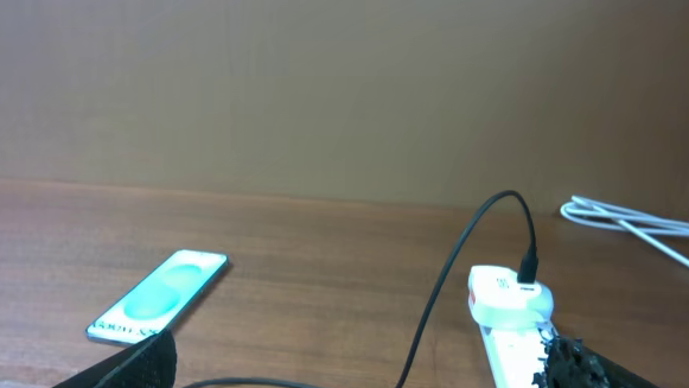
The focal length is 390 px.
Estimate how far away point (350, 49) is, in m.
0.537
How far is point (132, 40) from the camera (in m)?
0.547
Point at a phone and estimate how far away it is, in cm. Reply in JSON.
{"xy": [153, 304], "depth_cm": 36.9}
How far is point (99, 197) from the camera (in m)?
0.595
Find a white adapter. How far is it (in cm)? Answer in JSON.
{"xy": [511, 304], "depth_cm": 33.1}
